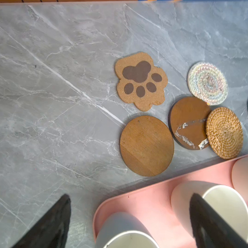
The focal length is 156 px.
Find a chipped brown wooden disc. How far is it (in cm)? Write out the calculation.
Location: (188, 120)
Endpoints: (184, 147), (192, 96)
Size in pixels = √((192 - 184)² + (147 - 96)²) = 52 px
Physical size ≈ 10.8 cm
Depth = focal length × physical size / size in pixels = 156 × 10.8 / 52 = 32.4 cm
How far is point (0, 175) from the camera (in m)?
0.252
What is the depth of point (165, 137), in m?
0.313
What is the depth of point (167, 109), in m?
0.341
